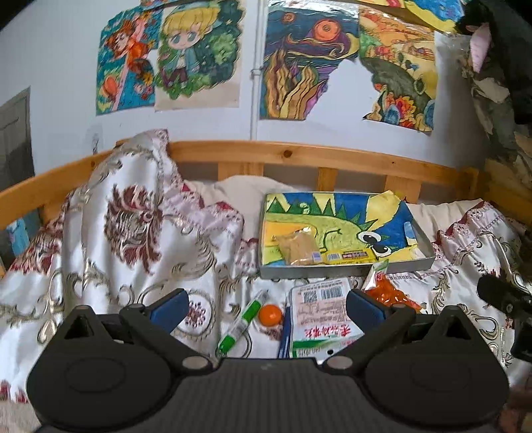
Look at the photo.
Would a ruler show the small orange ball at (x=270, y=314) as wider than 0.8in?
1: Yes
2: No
1: Yes
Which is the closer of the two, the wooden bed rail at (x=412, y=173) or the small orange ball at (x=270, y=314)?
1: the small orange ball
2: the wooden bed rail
1: the small orange ball
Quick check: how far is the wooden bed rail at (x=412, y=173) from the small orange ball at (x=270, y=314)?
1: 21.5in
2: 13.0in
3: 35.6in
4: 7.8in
1: 21.5in
